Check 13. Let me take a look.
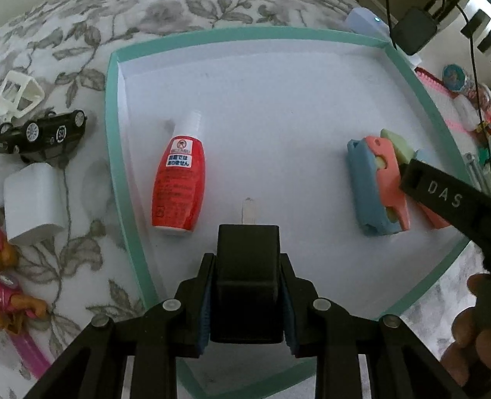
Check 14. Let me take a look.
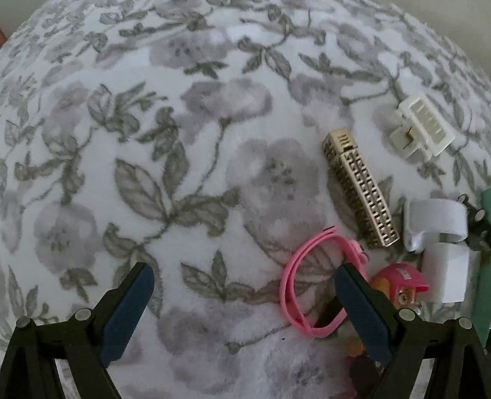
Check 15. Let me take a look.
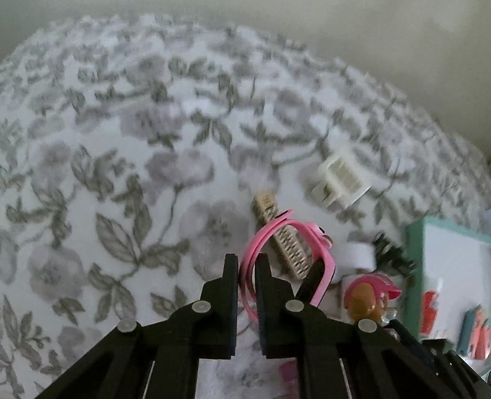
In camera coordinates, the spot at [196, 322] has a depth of 2.8 inches.
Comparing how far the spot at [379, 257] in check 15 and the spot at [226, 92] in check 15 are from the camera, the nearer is the spot at [379, 257] in check 15.
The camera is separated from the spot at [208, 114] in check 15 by 10.0 inches.
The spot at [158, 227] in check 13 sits 4.4 inches from the camera.
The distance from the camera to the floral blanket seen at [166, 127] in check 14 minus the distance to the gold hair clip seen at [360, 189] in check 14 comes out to 1.1 inches.
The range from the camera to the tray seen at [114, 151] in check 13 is 4.4 inches.
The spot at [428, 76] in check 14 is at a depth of 7.0 inches.
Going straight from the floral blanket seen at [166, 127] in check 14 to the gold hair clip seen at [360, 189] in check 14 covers 5.4 inches.
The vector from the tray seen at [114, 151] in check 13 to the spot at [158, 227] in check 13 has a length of 1.9 inches.
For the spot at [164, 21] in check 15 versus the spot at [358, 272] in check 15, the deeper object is the spot at [164, 21] in check 15.
